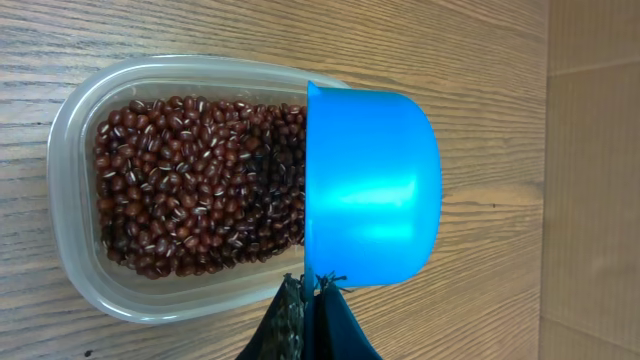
The distance between the lens and pixel (130, 178) is 5.8 inches.
For the scoop at (371, 185) versus the bean tub at (63, 200), closer to the camera is the scoop.
The range from the camera to pixel (587, 240) is 18.1 inches.
In the comparison between pixel (554, 329) and pixel (388, 311), the closer to the camera is pixel (388, 311).
